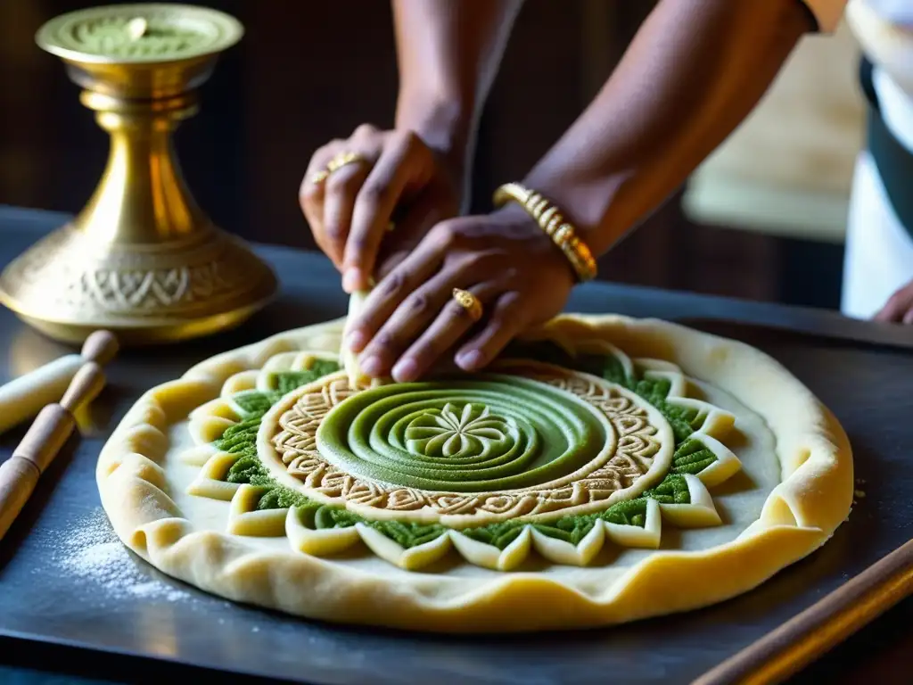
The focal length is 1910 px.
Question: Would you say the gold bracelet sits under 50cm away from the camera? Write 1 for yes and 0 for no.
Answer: 0

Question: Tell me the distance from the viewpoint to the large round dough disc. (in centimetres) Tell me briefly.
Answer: Relative to the camera, the large round dough disc sits at a depth of 94.8cm.

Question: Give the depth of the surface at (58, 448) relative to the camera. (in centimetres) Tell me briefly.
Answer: In camera coordinates, the surface at (58, 448) has a depth of 99.6cm.

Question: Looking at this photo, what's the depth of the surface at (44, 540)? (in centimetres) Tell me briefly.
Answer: Seen from the camera, the surface at (44, 540) lies at a depth of 92.4cm.

